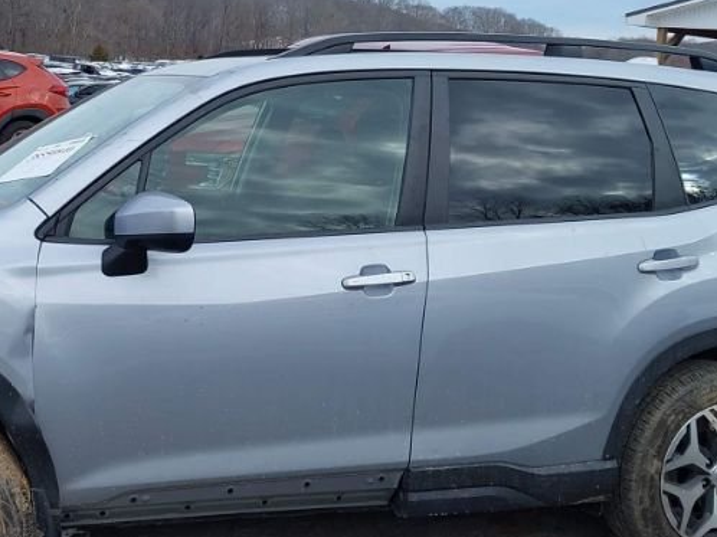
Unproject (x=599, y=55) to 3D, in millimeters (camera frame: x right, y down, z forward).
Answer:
(874, -786, 4137)

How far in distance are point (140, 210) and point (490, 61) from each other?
1.46 m

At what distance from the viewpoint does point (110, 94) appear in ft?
13.3

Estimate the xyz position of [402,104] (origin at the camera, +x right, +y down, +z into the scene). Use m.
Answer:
(0.14, -0.55, 3.67)

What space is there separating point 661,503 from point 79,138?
2.35 m

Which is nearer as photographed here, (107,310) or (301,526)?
(107,310)

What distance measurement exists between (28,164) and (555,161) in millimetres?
1809

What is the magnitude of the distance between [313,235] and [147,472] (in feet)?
2.95

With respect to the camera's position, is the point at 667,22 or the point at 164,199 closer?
the point at 164,199

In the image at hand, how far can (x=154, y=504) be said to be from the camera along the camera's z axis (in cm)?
330

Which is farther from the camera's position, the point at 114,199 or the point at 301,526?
the point at 301,526

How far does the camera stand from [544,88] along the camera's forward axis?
3.90 metres

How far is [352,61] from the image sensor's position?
12.1 feet

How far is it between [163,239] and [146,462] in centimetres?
70

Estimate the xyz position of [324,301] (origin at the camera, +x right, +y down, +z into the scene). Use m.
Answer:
(-0.11, 0.10, 3.35)

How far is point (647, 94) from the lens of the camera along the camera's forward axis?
4.06 meters

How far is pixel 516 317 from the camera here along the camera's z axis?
3610 mm

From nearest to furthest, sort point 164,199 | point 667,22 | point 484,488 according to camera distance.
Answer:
point 164,199 → point 484,488 → point 667,22

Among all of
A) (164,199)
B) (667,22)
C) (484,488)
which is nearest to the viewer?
(164,199)

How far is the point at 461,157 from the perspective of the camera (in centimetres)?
368

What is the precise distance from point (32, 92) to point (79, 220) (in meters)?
13.1

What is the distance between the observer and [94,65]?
52.0m

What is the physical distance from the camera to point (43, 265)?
3.11 metres
